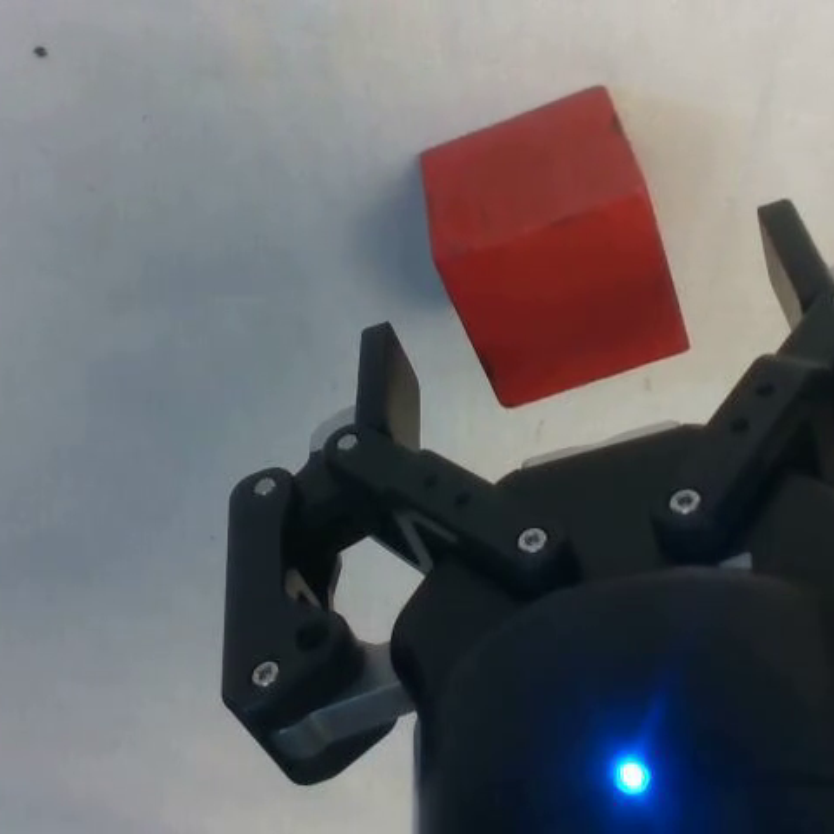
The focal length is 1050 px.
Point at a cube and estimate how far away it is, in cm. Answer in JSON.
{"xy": [551, 244], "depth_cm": 23.1}
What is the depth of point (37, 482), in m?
0.336
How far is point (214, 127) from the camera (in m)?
0.261
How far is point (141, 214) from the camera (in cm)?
27.5
